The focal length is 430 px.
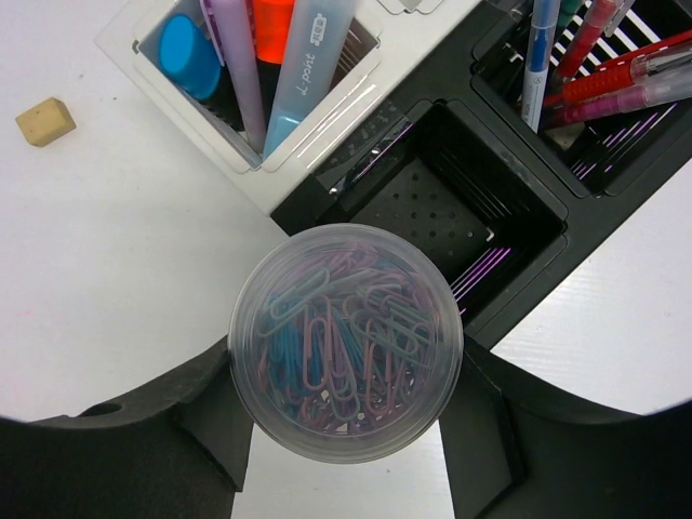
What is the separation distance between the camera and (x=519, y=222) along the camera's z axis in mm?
215

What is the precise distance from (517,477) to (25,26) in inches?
16.43

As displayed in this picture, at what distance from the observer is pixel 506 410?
0.07 m

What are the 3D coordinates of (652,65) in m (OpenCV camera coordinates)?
(0.124, -0.081, 0.172)

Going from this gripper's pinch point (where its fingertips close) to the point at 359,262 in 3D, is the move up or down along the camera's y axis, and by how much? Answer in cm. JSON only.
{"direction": "up", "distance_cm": 2.3}

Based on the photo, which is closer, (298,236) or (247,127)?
(298,236)

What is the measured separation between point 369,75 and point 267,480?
29.0cm

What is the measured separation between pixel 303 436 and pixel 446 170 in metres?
0.19

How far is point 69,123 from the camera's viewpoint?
0.31 m

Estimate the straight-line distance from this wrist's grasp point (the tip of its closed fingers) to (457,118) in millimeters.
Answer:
98

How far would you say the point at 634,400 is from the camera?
0.996ft

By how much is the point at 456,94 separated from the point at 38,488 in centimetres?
17.7

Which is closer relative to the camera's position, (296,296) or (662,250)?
(296,296)

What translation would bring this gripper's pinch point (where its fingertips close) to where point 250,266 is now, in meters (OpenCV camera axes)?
(-0.072, -0.020, 0.164)

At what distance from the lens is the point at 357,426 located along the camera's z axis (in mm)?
106

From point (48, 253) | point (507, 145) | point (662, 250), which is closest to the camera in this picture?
point (507, 145)

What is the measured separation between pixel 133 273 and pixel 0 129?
0.15m

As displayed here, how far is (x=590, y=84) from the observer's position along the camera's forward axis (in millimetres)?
192

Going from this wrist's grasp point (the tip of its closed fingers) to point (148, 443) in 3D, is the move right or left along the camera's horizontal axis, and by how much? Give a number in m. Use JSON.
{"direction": "left", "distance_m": 0.027}

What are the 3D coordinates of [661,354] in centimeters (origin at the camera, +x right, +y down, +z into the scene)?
(22.2, 6.6, 30.1)

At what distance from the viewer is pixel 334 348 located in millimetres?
108

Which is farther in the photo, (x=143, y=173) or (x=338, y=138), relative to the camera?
(x=143, y=173)

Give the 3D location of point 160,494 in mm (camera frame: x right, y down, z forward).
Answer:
(-30, 36, 65)

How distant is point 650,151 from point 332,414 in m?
0.16

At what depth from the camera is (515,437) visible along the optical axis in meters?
0.07

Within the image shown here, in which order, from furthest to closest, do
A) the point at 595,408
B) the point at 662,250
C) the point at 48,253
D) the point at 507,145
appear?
the point at 48,253 > the point at 662,250 > the point at 507,145 > the point at 595,408

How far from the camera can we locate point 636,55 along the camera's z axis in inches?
6.90
